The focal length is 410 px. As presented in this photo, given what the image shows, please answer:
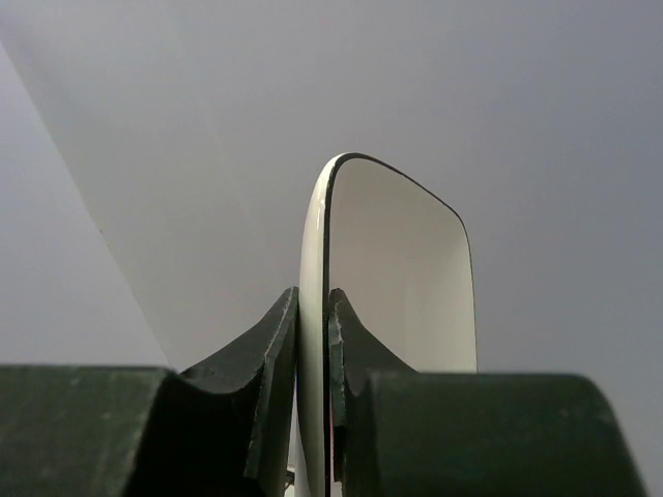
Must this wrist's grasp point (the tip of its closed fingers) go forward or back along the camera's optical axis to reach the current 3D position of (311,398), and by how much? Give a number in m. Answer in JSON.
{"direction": "back", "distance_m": 0.040}

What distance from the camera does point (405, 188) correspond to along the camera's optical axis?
0.601ft

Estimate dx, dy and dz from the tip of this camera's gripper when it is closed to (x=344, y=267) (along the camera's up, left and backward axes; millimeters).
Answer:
(11, -12, -21)

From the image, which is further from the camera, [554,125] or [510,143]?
[510,143]

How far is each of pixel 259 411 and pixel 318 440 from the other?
0.153ft

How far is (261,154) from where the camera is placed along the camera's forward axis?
49.5cm

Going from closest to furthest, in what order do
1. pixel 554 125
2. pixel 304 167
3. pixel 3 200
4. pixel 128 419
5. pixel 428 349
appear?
pixel 128 419 → pixel 428 349 → pixel 554 125 → pixel 304 167 → pixel 3 200

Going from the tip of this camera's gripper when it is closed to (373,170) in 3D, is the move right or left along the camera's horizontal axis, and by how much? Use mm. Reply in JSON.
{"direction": "right", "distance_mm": 23}

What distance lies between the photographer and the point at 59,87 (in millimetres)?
643

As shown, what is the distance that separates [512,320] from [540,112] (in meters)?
0.202

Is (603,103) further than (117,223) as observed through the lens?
No

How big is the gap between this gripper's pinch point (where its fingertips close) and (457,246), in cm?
10.8

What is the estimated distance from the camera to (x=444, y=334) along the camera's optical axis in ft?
0.746

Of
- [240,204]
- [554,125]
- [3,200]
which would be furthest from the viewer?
[3,200]

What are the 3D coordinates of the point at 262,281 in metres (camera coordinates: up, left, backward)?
(-0.039, 0.101, -0.590)

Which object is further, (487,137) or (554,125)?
(487,137)

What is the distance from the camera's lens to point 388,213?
0.606ft

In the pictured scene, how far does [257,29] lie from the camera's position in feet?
1.409

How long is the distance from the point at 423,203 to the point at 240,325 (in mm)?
523

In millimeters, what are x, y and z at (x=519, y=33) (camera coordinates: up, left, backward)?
(172, -146, -311)

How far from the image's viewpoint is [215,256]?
0.620 metres

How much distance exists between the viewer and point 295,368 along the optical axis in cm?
11.8

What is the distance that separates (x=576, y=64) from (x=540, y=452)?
13.97 inches

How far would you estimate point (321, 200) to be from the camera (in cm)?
12.6

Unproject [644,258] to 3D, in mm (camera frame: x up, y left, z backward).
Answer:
(-3, -251, -321)

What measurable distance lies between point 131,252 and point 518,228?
25.62 inches

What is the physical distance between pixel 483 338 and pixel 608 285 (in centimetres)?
13.5
